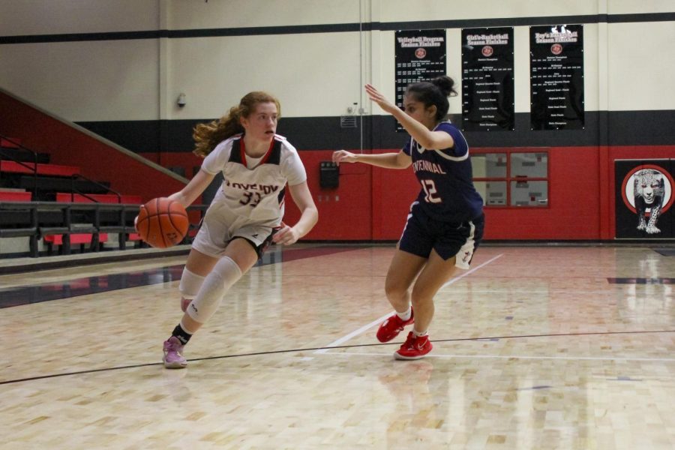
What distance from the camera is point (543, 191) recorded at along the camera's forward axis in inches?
654

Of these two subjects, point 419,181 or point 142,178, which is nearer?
point 419,181

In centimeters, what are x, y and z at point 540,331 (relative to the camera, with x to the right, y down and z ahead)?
(126, 66, 495)

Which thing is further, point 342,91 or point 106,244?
point 342,91

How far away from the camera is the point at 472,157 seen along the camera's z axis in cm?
1669

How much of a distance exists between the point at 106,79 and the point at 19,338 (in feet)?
46.5

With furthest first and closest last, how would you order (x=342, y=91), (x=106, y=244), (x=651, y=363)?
(x=342, y=91), (x=106, y=244), (x=651, y=363)

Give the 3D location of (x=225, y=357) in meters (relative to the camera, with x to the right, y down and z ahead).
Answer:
(-0.58, 0.68, 4.11)

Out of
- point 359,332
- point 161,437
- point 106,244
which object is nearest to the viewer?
point 161,437

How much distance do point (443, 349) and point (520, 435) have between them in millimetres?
1750

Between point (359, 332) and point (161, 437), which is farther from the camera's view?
point (359, 332)

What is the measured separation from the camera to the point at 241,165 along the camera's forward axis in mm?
3908

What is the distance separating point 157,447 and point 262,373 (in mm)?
1212

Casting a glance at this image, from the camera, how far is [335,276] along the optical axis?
921cm

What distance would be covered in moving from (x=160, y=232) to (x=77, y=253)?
9.14 meters

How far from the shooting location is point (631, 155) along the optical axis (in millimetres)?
16281

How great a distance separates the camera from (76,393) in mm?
3287

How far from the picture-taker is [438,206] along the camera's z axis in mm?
3953

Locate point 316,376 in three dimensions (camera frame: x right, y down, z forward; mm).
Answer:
(-97, 687, 3613)

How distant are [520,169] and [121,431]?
1482 centimetres

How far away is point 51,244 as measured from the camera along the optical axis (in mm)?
12242

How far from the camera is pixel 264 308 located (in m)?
6.16

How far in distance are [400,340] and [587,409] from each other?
1.82 meters
